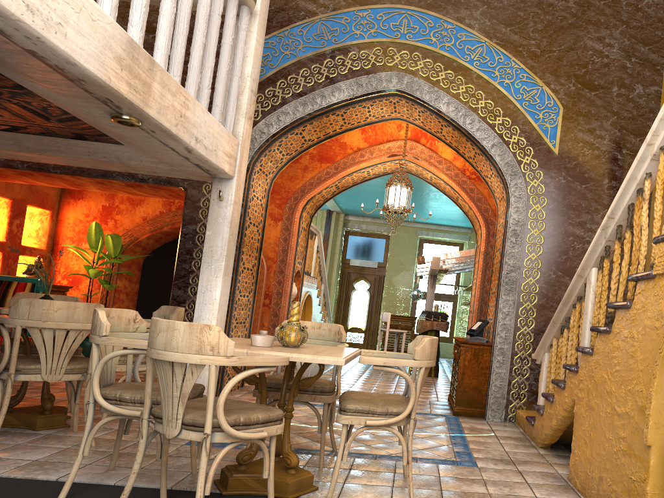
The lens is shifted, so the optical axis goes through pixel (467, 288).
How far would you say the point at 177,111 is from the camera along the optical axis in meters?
4.05

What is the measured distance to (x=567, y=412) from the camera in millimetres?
5311

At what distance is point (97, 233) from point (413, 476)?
8.47 m

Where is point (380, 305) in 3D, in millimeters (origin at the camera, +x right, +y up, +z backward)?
(-2837, -575, -18525)

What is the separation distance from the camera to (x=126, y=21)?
7.43 m

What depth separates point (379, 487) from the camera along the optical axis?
4.18 m

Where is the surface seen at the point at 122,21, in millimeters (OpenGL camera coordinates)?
(-4662, 3586, -7421)

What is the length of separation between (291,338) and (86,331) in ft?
6.26

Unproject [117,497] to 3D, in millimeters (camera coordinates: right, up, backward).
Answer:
(-2202, -1335, -3537)

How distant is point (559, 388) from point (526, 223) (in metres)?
2.93

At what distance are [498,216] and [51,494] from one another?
6.55m

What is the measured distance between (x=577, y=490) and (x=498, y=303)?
3.43m

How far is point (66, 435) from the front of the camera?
15.7 ft

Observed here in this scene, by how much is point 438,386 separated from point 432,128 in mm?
4924

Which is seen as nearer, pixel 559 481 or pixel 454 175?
pixel 559 481

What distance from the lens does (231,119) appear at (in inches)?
204

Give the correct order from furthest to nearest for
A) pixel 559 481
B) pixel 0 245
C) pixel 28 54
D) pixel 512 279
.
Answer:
1. pixel 0 245
2. pixel 512 279
3. pixel 559 481
4. pixel 28 54

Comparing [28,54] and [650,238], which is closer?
[28,54]

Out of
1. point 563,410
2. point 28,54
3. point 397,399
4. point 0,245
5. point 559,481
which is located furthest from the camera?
point 0,245

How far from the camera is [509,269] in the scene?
7.60m

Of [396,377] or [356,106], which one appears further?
[396,377]

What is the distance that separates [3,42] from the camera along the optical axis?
2.72 metres

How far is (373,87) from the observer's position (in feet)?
24.8
